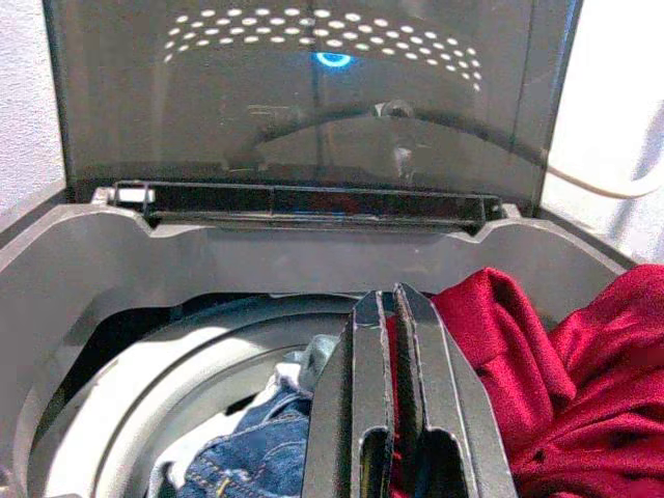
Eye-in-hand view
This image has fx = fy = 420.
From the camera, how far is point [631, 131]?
60.4 cm
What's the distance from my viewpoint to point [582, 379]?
23.1 cm
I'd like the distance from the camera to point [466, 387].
7.4 cm
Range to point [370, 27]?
34.8 cm
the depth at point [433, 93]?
38.0 cm
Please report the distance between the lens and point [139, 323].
38.6 cm
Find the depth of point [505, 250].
38.8 cm
